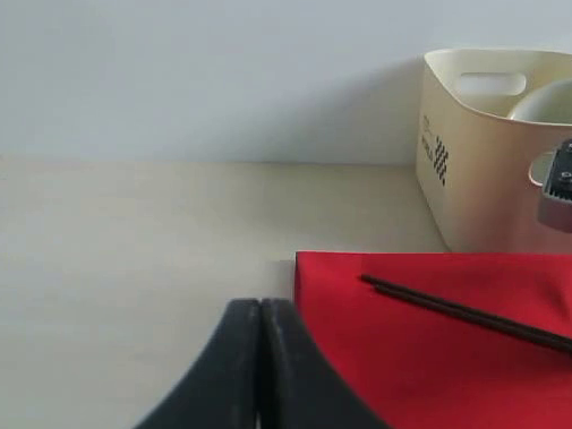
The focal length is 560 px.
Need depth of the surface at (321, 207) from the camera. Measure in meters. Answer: About 0.601 meters.
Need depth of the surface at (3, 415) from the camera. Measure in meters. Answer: About 0.353 meters.
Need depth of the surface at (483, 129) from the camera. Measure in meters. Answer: About 0.458 meters.
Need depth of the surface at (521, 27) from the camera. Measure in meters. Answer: About 0.622 meters.
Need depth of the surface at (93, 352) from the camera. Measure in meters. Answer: About 0.403 meters.
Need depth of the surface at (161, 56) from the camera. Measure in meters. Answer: About 0.636 meters.
